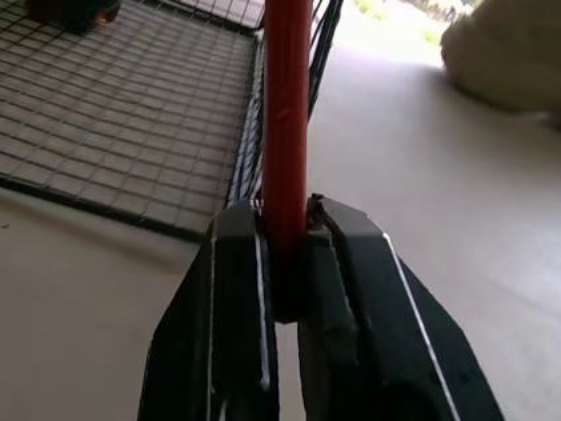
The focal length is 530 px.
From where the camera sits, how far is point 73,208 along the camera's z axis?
0.579 ft

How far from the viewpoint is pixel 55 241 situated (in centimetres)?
16.4

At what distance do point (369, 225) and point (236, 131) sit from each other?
0.188 m

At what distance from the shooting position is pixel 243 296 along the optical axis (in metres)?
0.067

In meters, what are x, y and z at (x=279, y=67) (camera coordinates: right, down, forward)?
(0.000, -0.020, 0.073)

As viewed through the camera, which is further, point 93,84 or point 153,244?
point 93,84

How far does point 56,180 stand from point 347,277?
0.143m

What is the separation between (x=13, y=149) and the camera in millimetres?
187

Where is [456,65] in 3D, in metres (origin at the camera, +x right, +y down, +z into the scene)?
(0.158, -0.131, 0.480)

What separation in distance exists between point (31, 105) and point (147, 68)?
0.086m

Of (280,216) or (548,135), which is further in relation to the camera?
(548,135)

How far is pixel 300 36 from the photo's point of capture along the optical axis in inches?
2.87

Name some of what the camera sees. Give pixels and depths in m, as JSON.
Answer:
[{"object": "red bottle opener", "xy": [288, 48], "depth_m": 0.073}]

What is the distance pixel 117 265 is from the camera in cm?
16.5

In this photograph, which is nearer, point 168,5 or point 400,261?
point 400,261

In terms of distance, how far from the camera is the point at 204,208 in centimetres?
20.0

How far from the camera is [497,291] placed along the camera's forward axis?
0.236 metres
